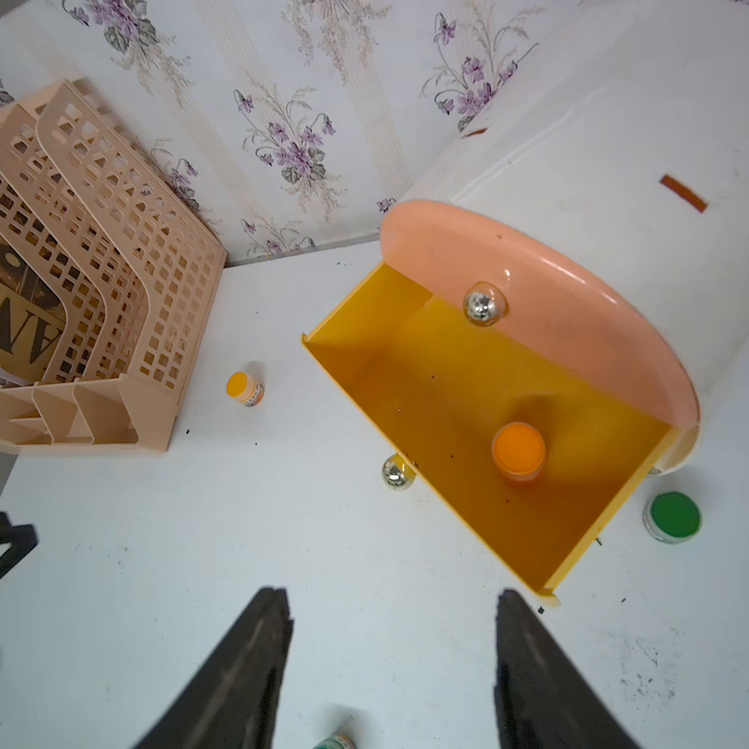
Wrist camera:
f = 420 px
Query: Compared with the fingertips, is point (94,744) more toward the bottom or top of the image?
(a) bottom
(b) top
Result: (a)
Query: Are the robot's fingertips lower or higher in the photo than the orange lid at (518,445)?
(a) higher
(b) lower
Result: (b)
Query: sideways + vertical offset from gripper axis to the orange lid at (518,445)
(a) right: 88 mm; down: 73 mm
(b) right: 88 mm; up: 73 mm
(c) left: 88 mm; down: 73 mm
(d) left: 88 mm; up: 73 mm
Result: (a)
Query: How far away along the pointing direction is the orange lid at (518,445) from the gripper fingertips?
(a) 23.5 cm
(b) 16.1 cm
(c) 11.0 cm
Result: (b)
